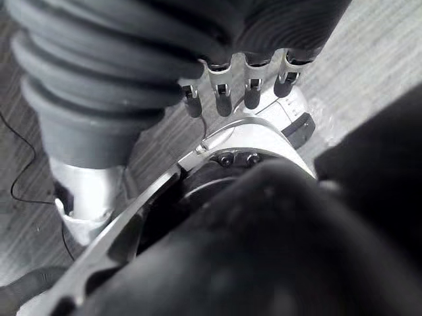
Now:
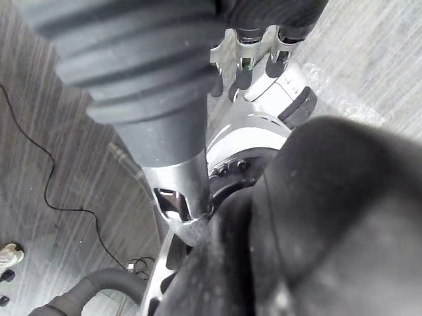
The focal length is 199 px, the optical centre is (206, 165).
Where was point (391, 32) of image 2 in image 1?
[396, 88]
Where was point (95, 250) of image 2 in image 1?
[52, 241]
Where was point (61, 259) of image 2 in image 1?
[11, 243]
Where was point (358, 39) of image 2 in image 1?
[366, 87]
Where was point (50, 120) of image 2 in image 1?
hidden
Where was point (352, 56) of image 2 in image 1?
[357, 101]
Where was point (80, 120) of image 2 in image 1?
hidden
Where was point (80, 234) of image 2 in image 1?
[39, 220]
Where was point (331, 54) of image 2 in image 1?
[338, 95]
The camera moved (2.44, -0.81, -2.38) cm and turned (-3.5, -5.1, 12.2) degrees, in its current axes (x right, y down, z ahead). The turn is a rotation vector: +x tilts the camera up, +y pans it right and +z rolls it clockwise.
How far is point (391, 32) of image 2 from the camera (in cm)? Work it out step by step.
In image 1: (396, 88)
Lens distortion: too large to triangulate
Depth by eye ≈ 44.2 cm
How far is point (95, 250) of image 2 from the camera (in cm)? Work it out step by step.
In image 1: (52, 241)
Lens distortion: small
Without the rotation = (52, 241) rotated by (3.5, 5.1, -12.2) degrees = (98, 250)
Shift in x = 98 − 95 = 3 px, too small to triangulate
Depth by eye ≈ 92.0 cm
